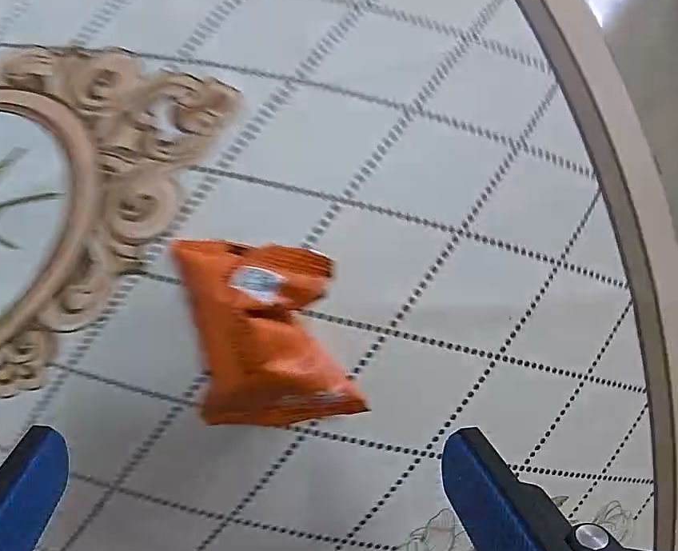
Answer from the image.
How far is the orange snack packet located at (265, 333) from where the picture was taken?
about 18.4 cm
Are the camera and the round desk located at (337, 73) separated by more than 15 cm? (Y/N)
Y
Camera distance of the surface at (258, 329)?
about 18.4 cm
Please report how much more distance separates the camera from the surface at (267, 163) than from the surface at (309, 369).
about 4.7 cm
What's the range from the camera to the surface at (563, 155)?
about 26.0 cm
